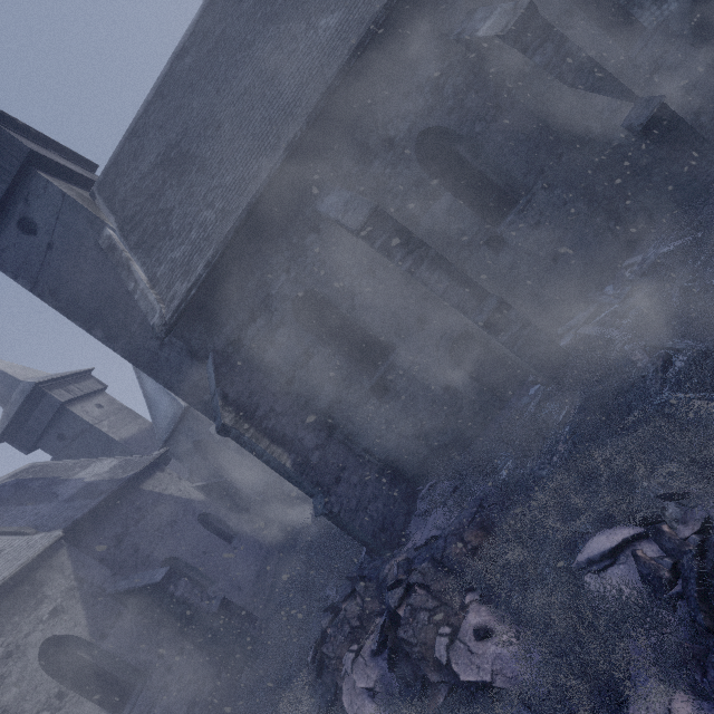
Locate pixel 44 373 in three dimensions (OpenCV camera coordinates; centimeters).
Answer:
(-1920, 99, 2191)

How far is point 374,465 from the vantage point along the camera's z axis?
28.1 ft

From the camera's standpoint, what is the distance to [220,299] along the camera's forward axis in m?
8.06

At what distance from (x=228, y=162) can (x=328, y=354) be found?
5.07 metres

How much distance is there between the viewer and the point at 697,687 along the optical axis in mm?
2689

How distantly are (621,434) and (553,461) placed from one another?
1.09 m

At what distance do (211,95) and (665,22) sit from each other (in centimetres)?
1035

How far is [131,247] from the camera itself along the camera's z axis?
9.59 m

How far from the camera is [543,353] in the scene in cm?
677

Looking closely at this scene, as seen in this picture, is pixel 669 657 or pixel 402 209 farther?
pixel 402 209

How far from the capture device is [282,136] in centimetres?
754

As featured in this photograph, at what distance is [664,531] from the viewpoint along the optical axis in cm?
371

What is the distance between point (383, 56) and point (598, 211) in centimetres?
562

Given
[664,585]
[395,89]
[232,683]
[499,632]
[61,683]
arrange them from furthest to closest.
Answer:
1. [232,683]
2. [61,683]
3. [395,89]
4. [499,632]
5. [664,585]

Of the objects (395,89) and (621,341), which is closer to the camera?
(621,341)

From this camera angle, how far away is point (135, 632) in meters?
10.1

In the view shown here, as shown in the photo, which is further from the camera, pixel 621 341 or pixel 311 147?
pixel 311 147

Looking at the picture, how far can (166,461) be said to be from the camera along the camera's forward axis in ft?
64.3

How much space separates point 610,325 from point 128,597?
14.3 metres

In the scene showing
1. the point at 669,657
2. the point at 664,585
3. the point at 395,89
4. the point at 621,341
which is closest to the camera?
the point at 669,657

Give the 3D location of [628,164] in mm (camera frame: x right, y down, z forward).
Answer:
(5347, -3788, 7027)

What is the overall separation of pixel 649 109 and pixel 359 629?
1065cm

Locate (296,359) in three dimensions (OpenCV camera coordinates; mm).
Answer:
(-1409, 65, 8273)
